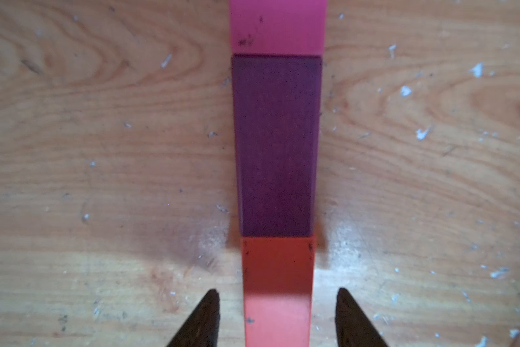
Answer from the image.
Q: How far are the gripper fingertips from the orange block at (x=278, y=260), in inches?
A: Roughly 0.8 inches.
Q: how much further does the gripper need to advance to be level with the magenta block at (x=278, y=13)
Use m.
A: That'd be 0.017 meters.
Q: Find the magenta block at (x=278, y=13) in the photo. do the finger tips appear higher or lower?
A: In the photo, the finger tips appear lower than the magenta block at (x=278, y=13).
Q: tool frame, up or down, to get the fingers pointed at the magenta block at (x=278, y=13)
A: It's up.
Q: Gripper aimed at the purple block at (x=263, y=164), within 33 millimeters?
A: no
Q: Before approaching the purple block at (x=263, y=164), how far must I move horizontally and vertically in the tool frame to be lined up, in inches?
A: Move the gripper 0.2 inches to the left and 2.2 inches up.
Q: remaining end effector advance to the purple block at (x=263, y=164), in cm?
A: 0.8 centimeters along the approach axis.
